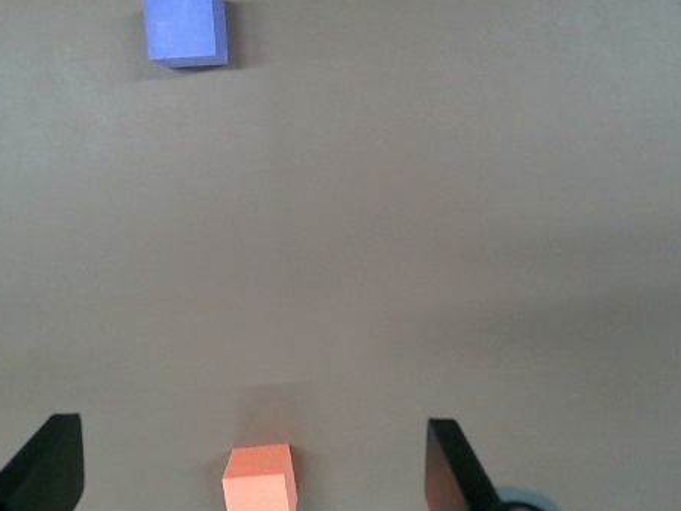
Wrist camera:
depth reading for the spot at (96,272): 581 millimetres
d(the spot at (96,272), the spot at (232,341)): 156 millimetres
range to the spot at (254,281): 585 millimetres
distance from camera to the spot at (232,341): 599 millimetres
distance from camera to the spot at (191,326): 594 millimetres
